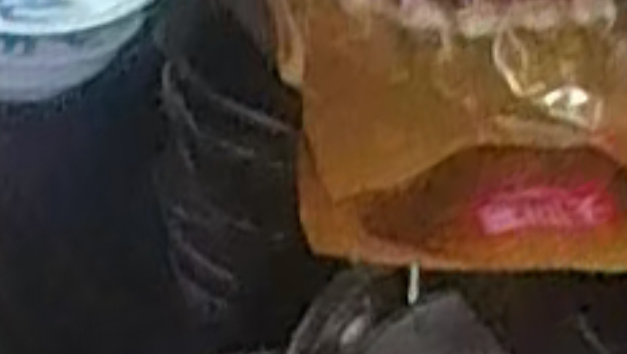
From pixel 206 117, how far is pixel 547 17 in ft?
1.388

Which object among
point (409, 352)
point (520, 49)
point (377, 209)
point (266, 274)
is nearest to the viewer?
point (377, 209)

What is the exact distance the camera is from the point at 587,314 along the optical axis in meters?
0.519

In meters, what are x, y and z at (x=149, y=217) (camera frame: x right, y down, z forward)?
(-0.105, 0.026, 1.047)

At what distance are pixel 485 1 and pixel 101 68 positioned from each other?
69.3cm

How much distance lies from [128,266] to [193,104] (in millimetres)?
125

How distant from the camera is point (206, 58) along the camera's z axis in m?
1.012

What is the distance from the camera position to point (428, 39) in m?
0.575

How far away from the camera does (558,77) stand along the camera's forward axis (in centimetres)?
57.4

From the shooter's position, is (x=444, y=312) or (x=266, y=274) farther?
(x=266, y=274)

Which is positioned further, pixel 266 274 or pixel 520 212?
pixel 266 274

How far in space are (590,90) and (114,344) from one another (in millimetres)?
570

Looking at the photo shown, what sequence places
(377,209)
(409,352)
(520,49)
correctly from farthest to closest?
(409,352) → (520,49) → (377,209)

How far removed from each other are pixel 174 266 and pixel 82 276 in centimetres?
11.3

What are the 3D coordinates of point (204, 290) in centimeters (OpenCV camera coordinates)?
(-6.8, 7.1, 102.2)

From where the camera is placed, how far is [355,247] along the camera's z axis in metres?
0.494

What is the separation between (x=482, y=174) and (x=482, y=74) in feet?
0.248

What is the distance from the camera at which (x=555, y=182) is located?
519 millimetres

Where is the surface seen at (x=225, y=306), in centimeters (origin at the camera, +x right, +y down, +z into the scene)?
(-5.5, 8.1, 102.1)

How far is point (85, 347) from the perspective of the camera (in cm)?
108.1

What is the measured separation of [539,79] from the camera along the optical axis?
0.577 m

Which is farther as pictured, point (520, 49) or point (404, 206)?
point (520, 49)

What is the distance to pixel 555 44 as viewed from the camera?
22.93 inches
